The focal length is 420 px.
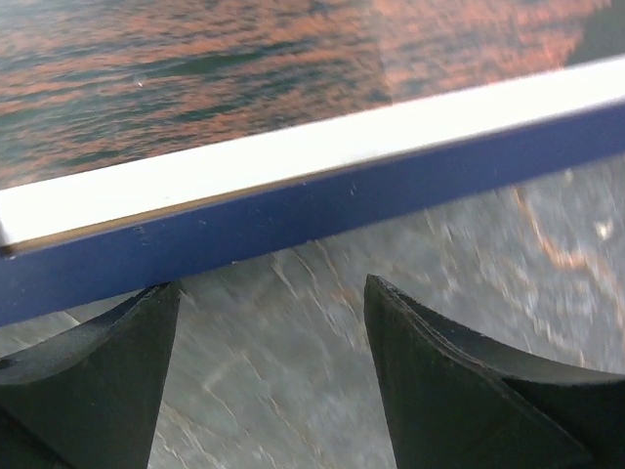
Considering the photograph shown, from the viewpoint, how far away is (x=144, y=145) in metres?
0.132

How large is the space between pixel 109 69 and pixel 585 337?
0.252 meters

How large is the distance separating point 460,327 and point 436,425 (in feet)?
0.075

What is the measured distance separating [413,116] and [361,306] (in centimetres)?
7.8

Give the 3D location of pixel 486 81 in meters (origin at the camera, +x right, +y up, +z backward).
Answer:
(0.066, 0.058, -0.166)

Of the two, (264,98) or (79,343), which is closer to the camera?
(79,343)

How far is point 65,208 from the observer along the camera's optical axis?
0.129 meters

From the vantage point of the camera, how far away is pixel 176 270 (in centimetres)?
14.4

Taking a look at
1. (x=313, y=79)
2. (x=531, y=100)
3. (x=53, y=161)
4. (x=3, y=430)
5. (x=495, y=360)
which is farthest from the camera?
(x=531, y=100)

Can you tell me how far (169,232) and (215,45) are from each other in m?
0.062

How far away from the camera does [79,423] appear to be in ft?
0.231

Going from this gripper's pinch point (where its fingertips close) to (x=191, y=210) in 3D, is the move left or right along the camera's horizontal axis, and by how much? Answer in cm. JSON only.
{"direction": "left", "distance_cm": 2.6}

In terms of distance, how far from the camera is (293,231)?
155 millimetres

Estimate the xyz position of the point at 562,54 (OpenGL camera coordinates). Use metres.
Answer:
(0.097, 0.071, -0.174)

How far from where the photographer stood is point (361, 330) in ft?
0.600

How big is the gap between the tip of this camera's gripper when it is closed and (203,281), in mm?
26

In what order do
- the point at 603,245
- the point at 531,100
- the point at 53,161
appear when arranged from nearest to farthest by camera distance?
the point at 53,161 → the point at 531,100 → the point at 603,245

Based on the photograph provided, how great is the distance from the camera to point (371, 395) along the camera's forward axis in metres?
0.195

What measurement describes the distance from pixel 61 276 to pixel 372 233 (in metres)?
0.114

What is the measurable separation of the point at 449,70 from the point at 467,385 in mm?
125

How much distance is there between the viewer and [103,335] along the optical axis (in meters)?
0.086

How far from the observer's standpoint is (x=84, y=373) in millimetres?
73

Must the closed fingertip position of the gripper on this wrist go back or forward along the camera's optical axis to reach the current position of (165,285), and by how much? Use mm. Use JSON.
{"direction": "back", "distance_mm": 20}

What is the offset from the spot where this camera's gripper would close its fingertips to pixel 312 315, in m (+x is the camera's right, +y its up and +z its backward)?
(0.015, -0.015, -0.024)

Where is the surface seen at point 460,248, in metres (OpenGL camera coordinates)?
(0.063, -0.006, -0.187)

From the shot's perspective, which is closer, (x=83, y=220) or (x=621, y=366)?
(x=83, y=220)

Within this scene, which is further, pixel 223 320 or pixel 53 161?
pixel 223 320
